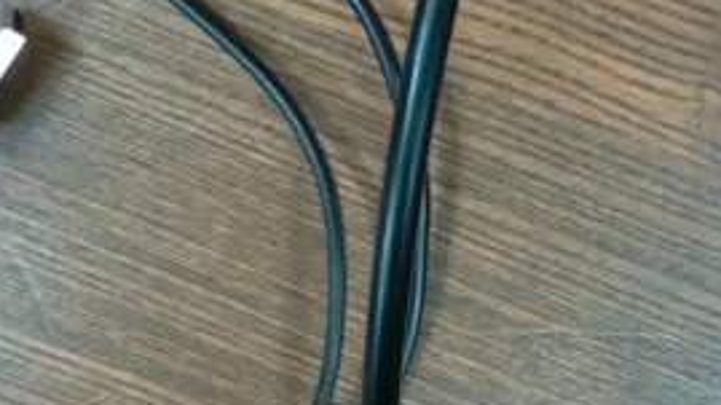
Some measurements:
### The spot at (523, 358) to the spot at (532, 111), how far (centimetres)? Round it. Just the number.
5

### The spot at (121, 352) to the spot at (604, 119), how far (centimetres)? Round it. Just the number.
11

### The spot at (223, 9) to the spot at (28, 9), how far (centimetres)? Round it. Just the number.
4

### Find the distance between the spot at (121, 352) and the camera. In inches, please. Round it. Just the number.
7

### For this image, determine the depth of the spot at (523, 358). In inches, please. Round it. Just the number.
7

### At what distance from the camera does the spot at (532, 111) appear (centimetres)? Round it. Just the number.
17

